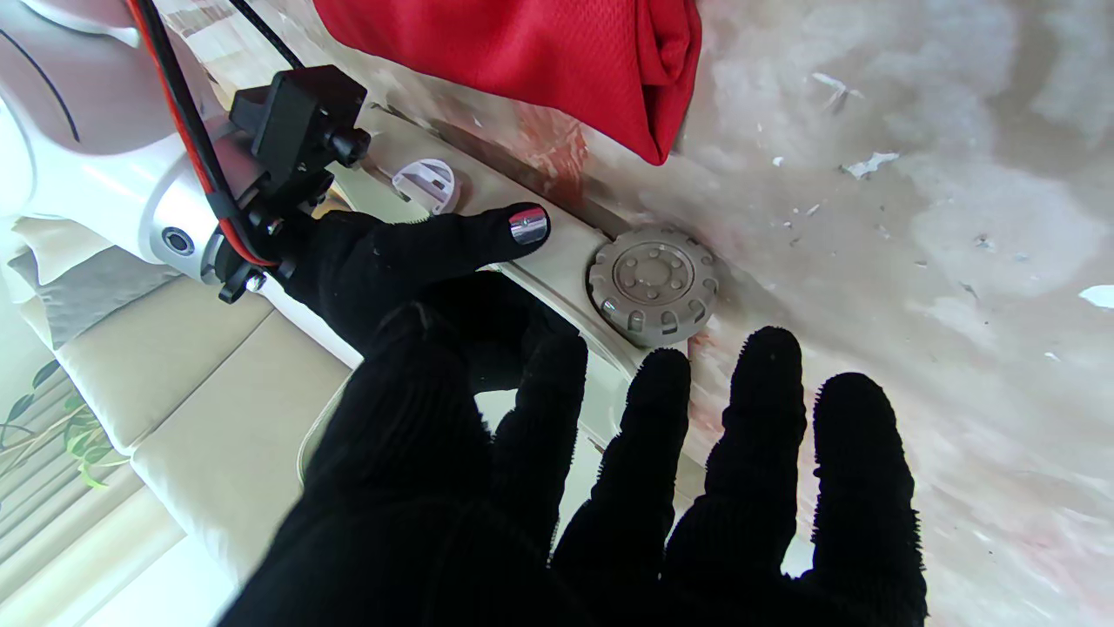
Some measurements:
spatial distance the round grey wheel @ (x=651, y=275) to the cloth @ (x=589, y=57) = 9.1 centimeters.
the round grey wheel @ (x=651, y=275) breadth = 5.3 centimeters.
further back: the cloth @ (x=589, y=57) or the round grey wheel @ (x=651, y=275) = The round grey wheel.
